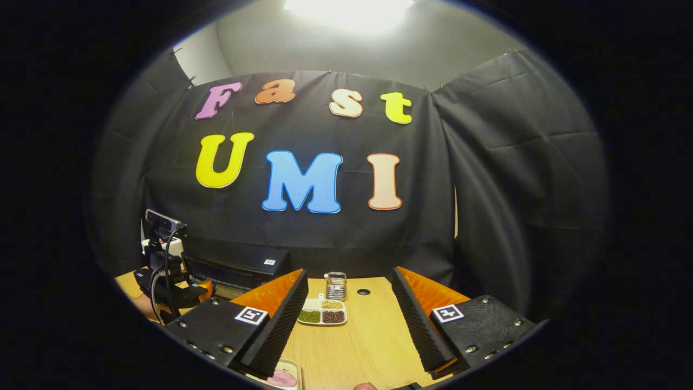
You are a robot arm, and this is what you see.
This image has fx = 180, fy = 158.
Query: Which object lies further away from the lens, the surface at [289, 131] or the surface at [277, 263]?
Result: surface at [289, 131]
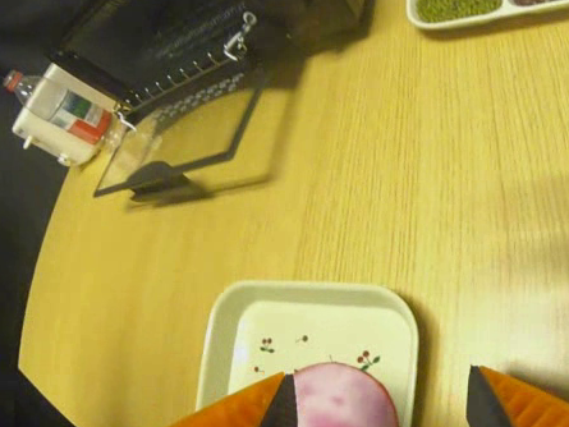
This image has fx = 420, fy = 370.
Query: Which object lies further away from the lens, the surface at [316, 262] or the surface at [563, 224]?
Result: surface at [316, 262]
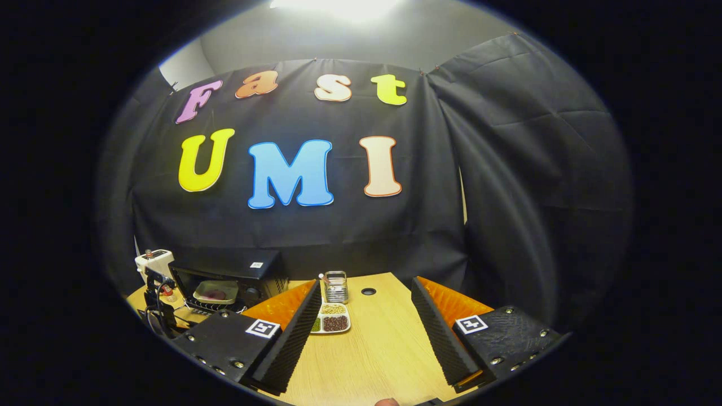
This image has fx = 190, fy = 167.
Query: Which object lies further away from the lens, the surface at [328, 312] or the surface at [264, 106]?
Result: surface at [264, 106]
